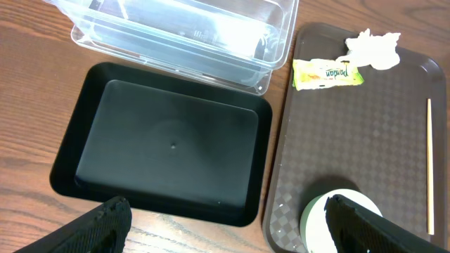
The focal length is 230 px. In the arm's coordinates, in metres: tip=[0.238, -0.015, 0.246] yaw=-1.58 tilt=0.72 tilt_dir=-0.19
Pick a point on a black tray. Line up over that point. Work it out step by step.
Black tray: at (166, 140)
Going straight down, the gripper lands at: (199, 190)
Error right in the picture ≈ -0.052 m
Error up in the picture ≈ 0.074 m
Picture right, in the arm's axes = (cos(yaw), sin(yaw)) = (cos(-1.58), sin(-1.58)) = (-0.009, -1.000)
Picture up, in the arm's axes = (-sin(yaw), cos(yaw)) = (1.000, -0.009)
Move = error right × picture right + error up × picture up = -0.052 × (-0.009, -1.000) + 0.074 × (1.000, -0.009) = (0.074, 0.051) m
Goal = tip + move = (0.238, -0.015) + (0.074, 0.051) = (0.312, 0.036) m
Distance to move = √(0.074² + 0.051²) = 0.090 m
Lined up before the move (within 0.02 m)? 0.090 ≥ 0.02, so no
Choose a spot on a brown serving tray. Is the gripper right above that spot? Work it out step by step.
Brown serving tray: at (352, 143)
Going straight down, the gripper lands at: (199, 190)
Error right in the picture ≈ 0.257 m
Error up in the picture ≈ 0.078 m
Picture right, in the arm's axes = (cos(yaw), sin(yaw)) = (cos(-1.58), sin(-1.58)) = (-0.009, -1.000)
Picture up, in the arm's axes = (-sin(yaw), cos(yaw)) = (1.000, -0.009)
Move = error right × picture right + error up × picture up = 0.257 × (-0.009, -1.000) + 0.078 × (1.000, -0.009) = (0.076, -0.258) m
Goal = tip + move = (0.238, -0.015) + (0.076, -0.258) = (0.314, -0.273) m
Distance to move = √(0.076² + (-0.258)²) = 0.269 m
Lined up (within 0.02 m)? 0.269 ≥ 0.02, so no
